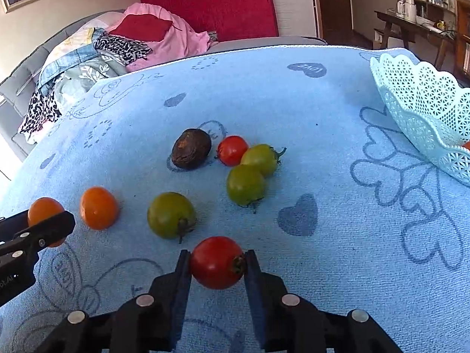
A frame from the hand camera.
Operator: Is `depth(the red tomato near (217,262)) - depth(the large green tomato near (171,215))` negative or positive?
Robot: negative
Operator: If detections are sorted by top-left-origin y in ascending order, which comes first, the large green tomato near (171,215) or the dark brown round fruit near (191,148)?
Robot: the dark brown round fruit
Operator: Suppose a lens blur is added that grows stronger with distance from the camera. Which of the red tomato near (217,262) or the large green tomato near (171,215) would be more blurred?
Robot: the large green tomato
